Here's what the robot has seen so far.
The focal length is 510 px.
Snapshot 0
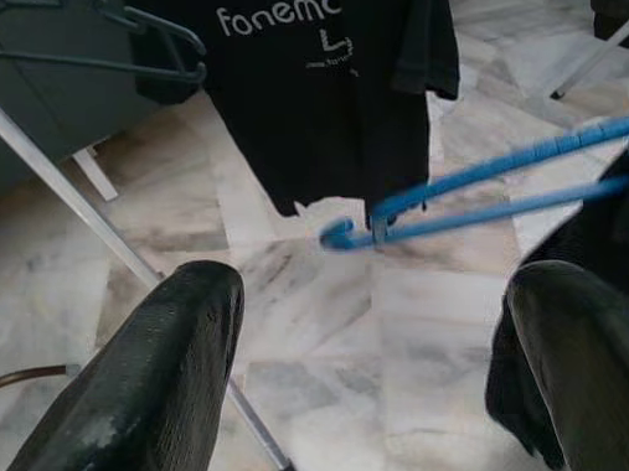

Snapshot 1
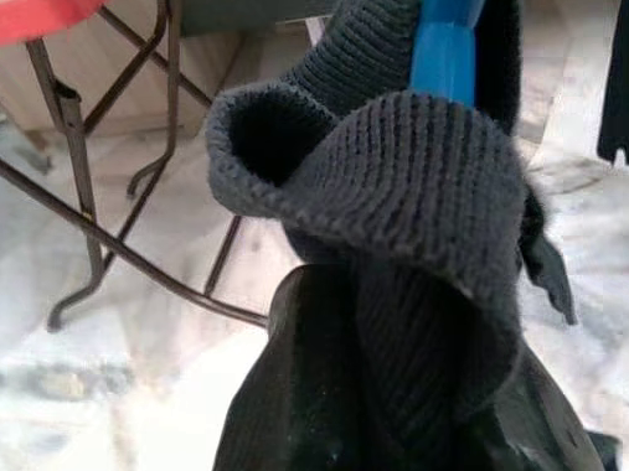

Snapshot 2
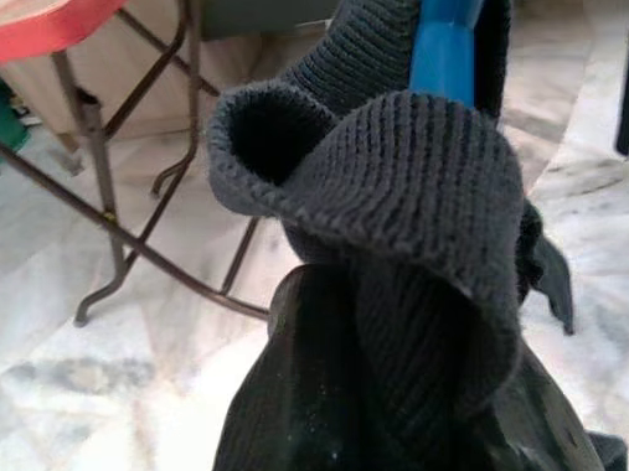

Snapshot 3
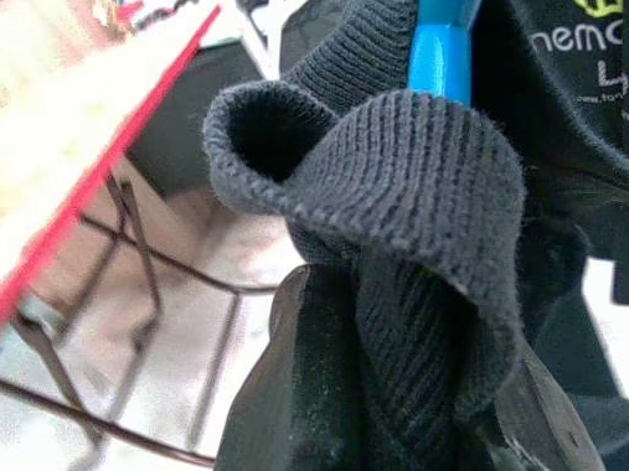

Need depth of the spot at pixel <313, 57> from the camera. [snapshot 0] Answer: 64.2 cm.
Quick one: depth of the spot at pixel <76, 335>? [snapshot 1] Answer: 106.2 cm.
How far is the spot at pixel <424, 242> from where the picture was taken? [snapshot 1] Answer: 6.1 cm.
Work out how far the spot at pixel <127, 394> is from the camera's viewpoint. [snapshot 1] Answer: 93.4 cm.
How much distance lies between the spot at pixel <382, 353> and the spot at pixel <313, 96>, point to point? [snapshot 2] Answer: 5.8 cm.
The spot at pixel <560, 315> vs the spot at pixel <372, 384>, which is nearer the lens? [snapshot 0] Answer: The spot at pixel <560, 315>.
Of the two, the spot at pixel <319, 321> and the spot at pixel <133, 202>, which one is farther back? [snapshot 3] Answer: The spot at pixel <133, 202>.
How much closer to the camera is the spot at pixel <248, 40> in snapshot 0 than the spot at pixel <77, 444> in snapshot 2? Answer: 28.6 cm.
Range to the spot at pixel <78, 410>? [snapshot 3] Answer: 89.3 cm.
